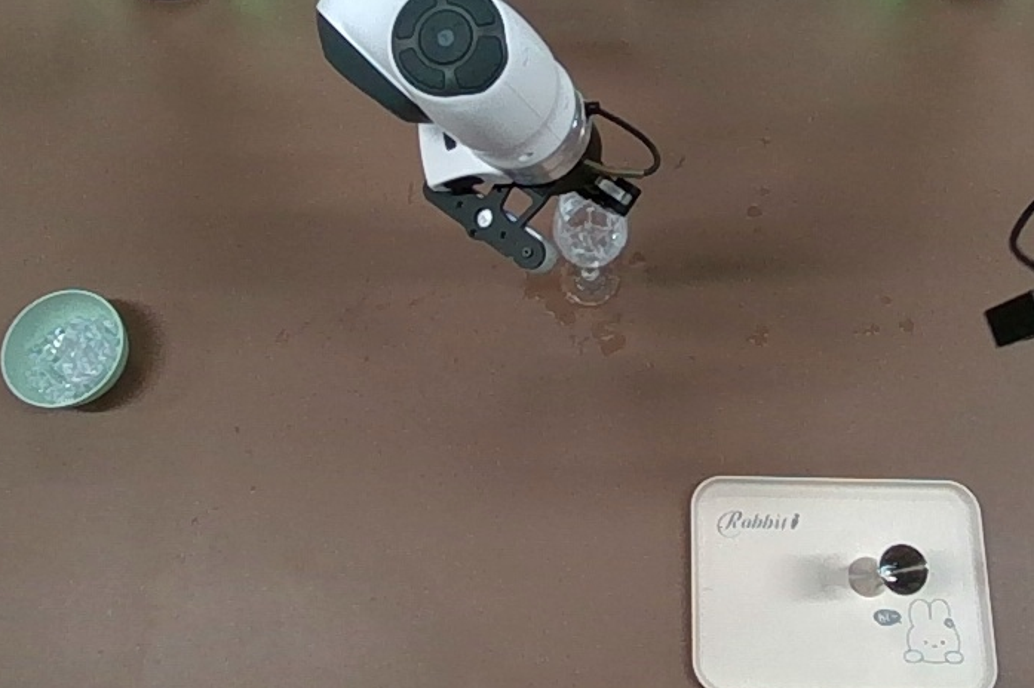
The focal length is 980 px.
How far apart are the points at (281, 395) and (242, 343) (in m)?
0.08
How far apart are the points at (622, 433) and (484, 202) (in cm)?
41.8
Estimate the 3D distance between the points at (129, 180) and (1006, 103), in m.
1.09
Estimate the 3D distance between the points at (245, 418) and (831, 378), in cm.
65.8
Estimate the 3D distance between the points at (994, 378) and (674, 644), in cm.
46.0
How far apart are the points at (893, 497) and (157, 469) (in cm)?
80.1
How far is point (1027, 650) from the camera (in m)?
0.99
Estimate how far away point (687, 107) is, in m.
1.22
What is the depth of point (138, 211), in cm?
119.0
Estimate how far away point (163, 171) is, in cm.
121.2
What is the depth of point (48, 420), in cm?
109.8
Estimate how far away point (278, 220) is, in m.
1.18
